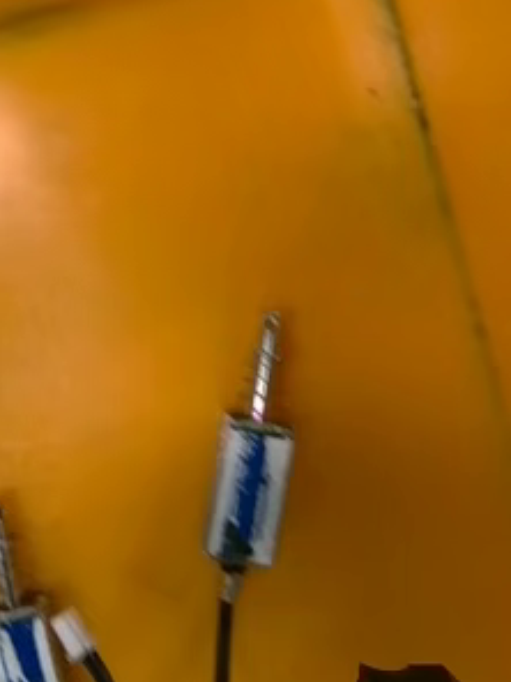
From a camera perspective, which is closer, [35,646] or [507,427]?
[35,646]

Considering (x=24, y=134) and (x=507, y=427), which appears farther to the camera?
(x=507, y=427)

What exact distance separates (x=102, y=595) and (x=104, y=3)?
0.443ft

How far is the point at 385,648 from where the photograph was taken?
22.1 cm

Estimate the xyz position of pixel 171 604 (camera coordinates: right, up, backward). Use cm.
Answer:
(-2.0, -6.1, -21.4)

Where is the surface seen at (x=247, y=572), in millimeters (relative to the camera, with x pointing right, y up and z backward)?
(-2, -53, -214)

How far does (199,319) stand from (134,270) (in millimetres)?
18

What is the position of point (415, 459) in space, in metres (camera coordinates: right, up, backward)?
(0.036, -0.027, -0.216)

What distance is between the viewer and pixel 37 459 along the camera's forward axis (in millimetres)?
205

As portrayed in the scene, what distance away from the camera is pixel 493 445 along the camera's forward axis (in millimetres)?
218

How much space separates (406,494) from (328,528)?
0.020 m

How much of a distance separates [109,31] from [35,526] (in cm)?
11.4

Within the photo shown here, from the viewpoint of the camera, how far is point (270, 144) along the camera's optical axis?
0.667 feet

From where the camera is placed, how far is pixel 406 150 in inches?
8.15

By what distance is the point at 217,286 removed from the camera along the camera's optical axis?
0.675 feet

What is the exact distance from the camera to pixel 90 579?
21.0 centimetres

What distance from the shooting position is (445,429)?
0.709 feet

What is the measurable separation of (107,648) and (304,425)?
0.069m

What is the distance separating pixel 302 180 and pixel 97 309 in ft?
0.180

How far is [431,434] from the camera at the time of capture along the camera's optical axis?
21.6 cm
